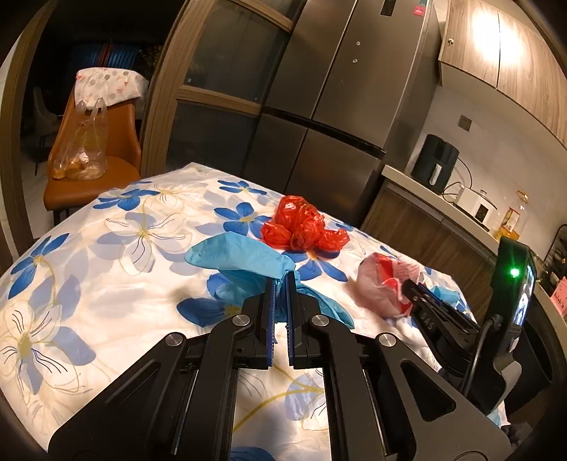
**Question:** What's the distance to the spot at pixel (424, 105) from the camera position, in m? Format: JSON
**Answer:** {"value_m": 0.908}

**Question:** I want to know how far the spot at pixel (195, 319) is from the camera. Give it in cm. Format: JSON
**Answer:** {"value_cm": 15.2}

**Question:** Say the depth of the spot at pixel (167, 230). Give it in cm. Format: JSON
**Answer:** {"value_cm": 22.8}

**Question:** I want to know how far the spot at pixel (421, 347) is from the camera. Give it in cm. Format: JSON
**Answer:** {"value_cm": 19.9}

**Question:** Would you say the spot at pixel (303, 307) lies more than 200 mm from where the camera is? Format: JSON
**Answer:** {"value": false}

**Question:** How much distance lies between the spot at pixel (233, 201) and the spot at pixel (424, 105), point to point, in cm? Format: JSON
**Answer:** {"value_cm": 125.4}

